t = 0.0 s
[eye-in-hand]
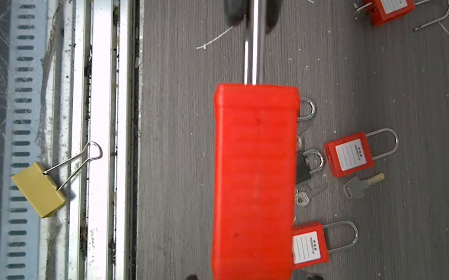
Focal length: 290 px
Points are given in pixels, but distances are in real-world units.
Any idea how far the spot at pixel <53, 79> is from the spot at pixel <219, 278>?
34.4 centimetres.
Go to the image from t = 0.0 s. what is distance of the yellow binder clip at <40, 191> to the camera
32.8 centimetres.
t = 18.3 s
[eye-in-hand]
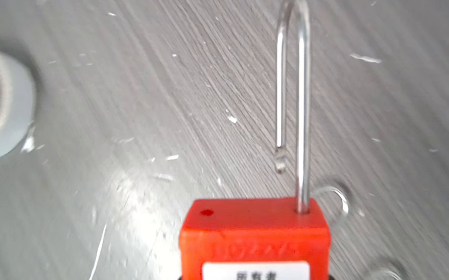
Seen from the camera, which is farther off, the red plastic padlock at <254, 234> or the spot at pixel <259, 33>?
The spot at pixel <259, 33>.
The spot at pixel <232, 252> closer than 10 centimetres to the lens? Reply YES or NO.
YES.
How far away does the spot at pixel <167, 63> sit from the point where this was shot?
25.5 centimetres.
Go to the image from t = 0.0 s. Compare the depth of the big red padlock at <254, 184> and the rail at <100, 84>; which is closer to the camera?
The big red padlock.
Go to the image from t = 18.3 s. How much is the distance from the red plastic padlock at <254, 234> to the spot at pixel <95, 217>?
22.1 centimetres.
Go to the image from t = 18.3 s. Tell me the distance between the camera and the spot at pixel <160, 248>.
24.8 centimetres.
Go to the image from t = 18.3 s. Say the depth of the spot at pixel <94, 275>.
25.7 centimetres.
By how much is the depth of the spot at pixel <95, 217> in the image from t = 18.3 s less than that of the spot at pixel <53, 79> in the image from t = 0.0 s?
8.7 centimetres.
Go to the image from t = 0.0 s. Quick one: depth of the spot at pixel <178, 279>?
34.3 centimetres.
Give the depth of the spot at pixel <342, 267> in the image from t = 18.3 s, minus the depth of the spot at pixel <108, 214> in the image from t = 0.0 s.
-12.8 centimetres.
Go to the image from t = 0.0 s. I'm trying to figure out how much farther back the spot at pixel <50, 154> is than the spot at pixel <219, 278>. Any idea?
27.2 centimetres.
